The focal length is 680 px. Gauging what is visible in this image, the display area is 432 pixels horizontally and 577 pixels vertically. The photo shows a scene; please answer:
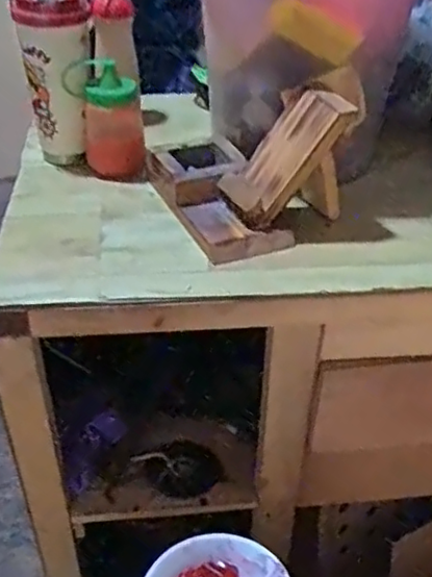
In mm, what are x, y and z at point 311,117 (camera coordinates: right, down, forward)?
(99, -174, 717)

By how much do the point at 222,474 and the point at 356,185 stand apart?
404 mm

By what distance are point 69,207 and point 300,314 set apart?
29.3 centimetres

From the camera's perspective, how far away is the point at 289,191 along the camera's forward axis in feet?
2.371

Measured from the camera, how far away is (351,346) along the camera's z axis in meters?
0.718

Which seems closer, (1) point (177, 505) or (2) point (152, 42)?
(1) point (177, 505)

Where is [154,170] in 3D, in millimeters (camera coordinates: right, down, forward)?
(-72, -138, 827)

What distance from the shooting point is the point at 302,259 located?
711mm

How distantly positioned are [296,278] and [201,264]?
0.325 ft

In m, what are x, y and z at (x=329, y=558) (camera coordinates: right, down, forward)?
(0.170, 0.404, 0.983)

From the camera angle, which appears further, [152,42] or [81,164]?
[152,42]

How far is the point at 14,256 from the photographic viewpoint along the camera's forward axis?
2.252 feet

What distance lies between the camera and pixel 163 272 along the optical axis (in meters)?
0.703

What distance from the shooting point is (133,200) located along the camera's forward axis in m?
0.818

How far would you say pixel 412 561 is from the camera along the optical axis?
2.917 ft

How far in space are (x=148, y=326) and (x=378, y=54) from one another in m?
0.396

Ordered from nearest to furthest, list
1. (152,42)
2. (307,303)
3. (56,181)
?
(307,303) → (56,181) → (152,42)

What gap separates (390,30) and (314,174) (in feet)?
0.596

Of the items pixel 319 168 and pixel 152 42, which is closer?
pixel 319 168

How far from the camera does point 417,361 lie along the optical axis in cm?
74.5

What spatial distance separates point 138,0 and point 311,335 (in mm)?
1302

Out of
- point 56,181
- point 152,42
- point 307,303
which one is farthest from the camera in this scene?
point 152,42

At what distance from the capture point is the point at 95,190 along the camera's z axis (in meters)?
0.829
